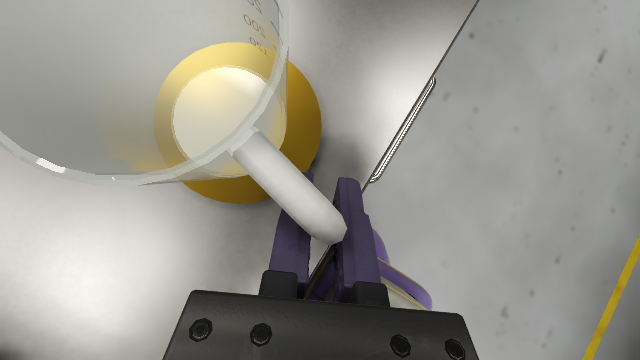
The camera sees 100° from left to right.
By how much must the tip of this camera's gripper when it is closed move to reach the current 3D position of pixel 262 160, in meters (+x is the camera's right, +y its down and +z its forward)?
(-0.017, -0.009, -0.058)

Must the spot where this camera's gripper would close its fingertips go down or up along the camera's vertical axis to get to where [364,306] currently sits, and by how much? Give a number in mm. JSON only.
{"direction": "down", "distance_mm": 28}

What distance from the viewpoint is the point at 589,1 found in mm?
1322

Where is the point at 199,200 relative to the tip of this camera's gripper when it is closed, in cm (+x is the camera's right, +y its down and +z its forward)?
(-9.0, 1.1, 6.8)

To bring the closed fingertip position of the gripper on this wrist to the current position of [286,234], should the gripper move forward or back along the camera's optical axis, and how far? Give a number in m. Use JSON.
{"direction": "back", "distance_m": 0.037}

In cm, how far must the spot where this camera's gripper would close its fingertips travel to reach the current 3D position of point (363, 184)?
9.3

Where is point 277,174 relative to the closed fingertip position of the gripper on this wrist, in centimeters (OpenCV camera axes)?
(-1.3, -0.5, -5.8)

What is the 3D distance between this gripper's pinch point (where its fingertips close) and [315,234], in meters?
0.055

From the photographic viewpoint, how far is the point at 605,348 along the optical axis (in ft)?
4.128

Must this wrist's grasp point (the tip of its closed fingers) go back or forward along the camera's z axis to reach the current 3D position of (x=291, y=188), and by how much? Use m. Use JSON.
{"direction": "back", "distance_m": 0.058}

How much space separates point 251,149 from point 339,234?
3.5 centimetres

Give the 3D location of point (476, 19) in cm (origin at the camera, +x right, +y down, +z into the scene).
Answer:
(70.8, -72.6, 122.1)

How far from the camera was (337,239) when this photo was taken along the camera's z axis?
8.1 centimetres

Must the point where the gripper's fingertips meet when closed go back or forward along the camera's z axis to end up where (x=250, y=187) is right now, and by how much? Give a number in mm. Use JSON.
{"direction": "forward", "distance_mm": 68}

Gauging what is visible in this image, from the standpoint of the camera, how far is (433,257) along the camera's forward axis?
3.755ft

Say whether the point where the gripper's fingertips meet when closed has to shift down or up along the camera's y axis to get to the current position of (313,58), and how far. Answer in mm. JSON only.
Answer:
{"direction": "up", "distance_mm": 101}

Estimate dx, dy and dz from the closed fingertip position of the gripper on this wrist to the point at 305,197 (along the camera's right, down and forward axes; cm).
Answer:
(-0.6, 0.1, -5.7)

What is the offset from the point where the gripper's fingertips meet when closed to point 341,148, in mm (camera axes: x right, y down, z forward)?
(15, -29, 86)

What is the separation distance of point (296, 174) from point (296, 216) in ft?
0.038
